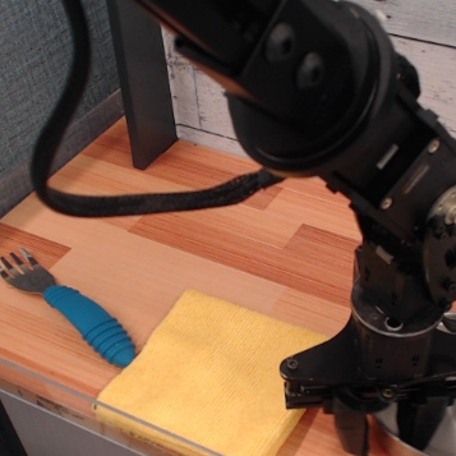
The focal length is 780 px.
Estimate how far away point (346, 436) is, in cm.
38.2
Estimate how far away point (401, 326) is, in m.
0.314
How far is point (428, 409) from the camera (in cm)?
36.8
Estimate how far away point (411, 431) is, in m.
0.399
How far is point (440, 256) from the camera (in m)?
0.277
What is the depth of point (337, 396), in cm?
36.4
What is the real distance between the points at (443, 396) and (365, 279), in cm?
8.1
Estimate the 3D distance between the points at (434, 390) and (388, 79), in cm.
20.0
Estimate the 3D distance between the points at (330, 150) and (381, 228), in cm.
10.7
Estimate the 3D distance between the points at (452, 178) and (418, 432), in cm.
16.8
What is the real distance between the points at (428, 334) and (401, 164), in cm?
9.9
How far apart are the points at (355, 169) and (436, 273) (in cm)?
7.1
